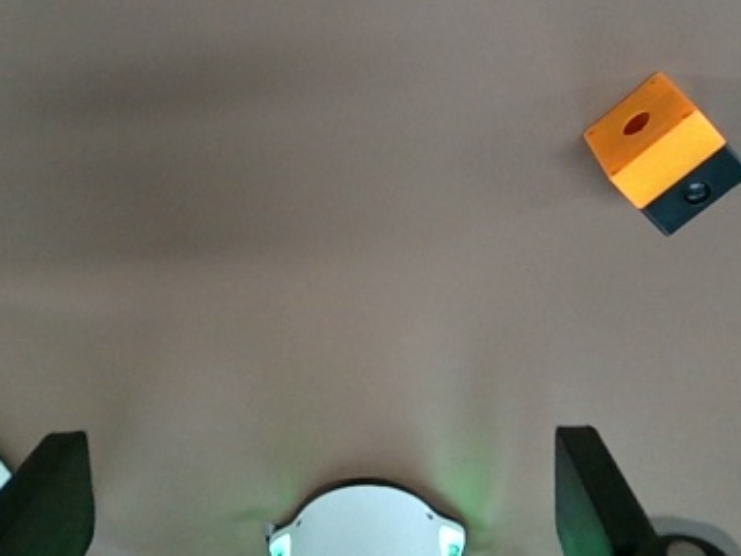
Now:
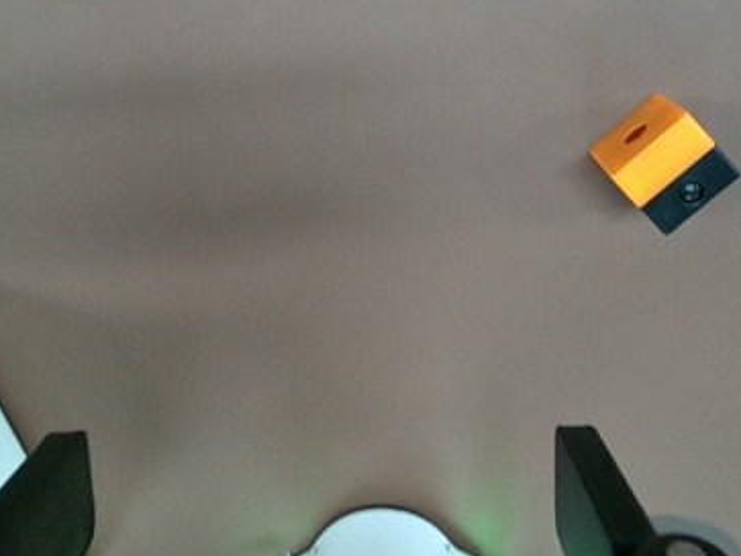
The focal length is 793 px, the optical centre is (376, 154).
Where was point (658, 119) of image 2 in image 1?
[662, 109]
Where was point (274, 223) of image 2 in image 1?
[238, 217]
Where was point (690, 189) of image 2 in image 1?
[696, 188]
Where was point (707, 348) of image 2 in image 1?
[698, 325]
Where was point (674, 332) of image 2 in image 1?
[665, 311]
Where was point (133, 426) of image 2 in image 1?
[102, 416]
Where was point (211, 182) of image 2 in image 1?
[165, 177]
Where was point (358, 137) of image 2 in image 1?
[327, 125]
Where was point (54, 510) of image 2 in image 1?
on the gripper
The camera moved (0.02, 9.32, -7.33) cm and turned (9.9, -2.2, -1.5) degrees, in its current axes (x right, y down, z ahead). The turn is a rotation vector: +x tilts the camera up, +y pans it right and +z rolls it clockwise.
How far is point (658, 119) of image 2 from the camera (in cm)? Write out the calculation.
Match in image 1: (662, 109)
Lens distortion: small
Without the rotation = (662, 109) rotated by (-9.9, 2.2, 1.5) degrees = (698, 255)
Shift in y = 255 - 119 = 136 px
Pixels from centre = 255 - 154 = 101 px
Depth = (focal length * move down - pixels from centre * move ahead) / shift = (793 * 9.32 - 101 * (-7.33)) / 136 = (7390.76 - (-740.33)) / 136 = 8131.09 / 136 = 59.8 cm
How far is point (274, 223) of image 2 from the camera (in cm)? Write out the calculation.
Match in image 1: (238, 217)
Lens distortion: small
Without the rotation = (238, 217) rotated by (-9.9, 2.2, 1.5) degrees = (262, 354)
Shift in y = 354 - 223 = 131 px
Pixels from centre = 354 - 154 = 200 px
Depth = (focal length * move down - pixels from centre * move ahead) / shift = (793 * 9.32 - 200 * (-7.33)) / 131 = (7390.76 - (-1466)) / 131 = 8856.76 / 131 = 67.6 cm
